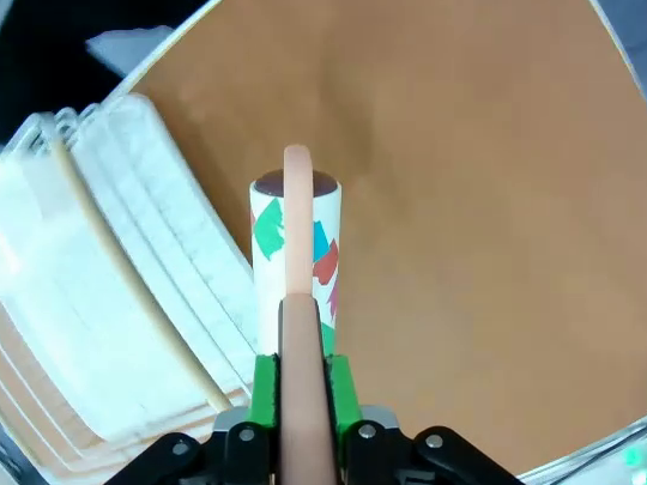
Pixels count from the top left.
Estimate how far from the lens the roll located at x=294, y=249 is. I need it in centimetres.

Its depth is about 17.3 centimetres.

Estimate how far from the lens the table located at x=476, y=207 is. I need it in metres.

0.358 metres from the camera.

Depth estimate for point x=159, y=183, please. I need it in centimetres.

Depth: 38.9 centimetres.

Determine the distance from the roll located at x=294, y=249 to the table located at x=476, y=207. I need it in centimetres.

About 23.6 centimetres.

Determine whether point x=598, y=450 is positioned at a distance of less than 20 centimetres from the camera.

Nope.

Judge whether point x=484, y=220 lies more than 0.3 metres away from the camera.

Yep.

